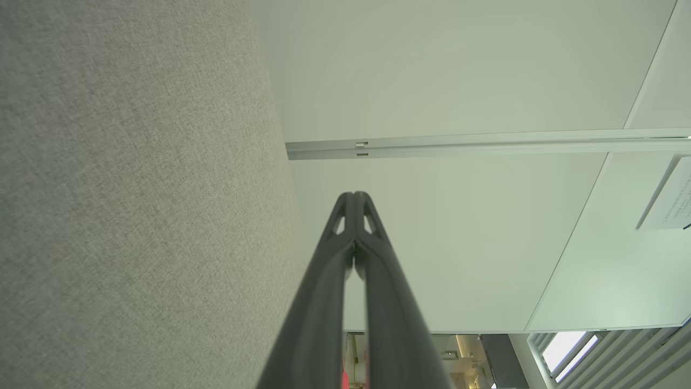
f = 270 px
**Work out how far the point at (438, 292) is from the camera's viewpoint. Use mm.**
1138

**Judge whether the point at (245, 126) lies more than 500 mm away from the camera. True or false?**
False.

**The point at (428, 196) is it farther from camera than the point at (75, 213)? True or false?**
True.

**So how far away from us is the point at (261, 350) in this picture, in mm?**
319

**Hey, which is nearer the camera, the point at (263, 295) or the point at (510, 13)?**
point at (263, 295)

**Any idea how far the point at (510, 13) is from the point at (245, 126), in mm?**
668

